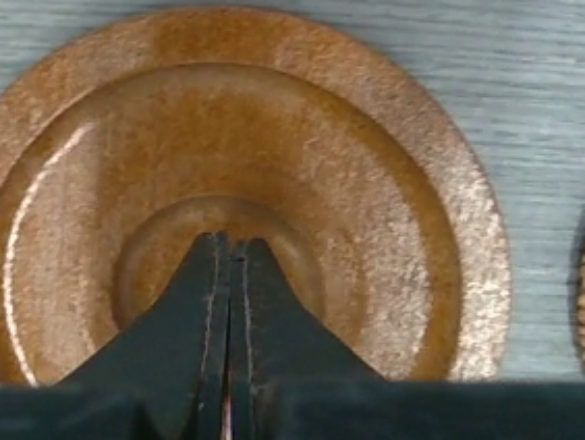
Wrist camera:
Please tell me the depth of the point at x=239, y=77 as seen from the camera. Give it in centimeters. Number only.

14.3

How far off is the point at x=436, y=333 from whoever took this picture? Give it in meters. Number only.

0.157

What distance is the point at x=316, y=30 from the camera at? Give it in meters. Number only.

0.139

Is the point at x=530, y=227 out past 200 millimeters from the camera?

no

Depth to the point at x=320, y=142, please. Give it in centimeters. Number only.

14.7

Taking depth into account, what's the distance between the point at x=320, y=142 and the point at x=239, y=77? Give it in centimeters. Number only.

1.9

